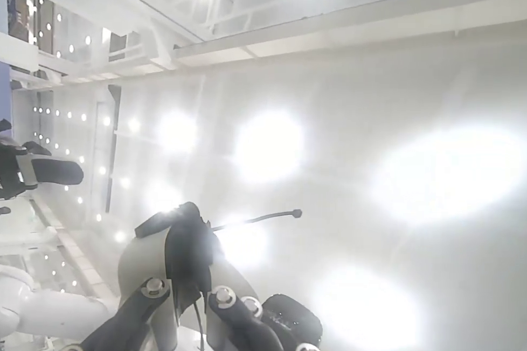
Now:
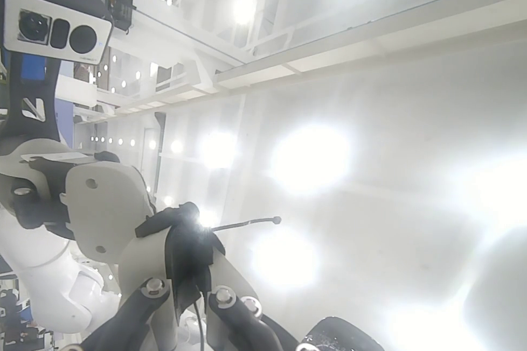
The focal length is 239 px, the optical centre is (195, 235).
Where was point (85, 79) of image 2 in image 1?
[24, 38]
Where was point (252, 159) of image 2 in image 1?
[211, 142]
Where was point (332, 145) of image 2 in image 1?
[286, 133]
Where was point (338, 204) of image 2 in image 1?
[289, 190]
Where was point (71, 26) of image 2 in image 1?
moved
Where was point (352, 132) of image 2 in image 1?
[303, 122]
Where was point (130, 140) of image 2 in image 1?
[80, 114]
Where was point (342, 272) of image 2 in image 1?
[291, 253]
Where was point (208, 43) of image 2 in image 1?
[166, 13]
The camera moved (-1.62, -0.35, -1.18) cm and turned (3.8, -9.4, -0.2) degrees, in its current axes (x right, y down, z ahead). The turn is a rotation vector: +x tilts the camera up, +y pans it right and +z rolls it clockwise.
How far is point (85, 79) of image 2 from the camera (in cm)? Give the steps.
Same point in image 1: (24, 38)
Lens distortion: small
Corrected for the turn = (24, 38) rotated by (-3.8, 9.4, 0.2) degrees = (84, 79)
Shift in x = 84 − 85 = -1 px, too small to triangulate
Depth by eye ≈ 566.8 cm
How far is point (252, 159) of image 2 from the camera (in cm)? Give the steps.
Same point in image 1: (211, 142)
Lens distortion: small
Corrected for the turn = (211, 142) rotated by (-3.8, 9.4, 0.2) degrees = (251, 158)
Shift in x = 251 − 252 = -1 px, too small to triangulate
Depth by eye ≈ 494.0 cm
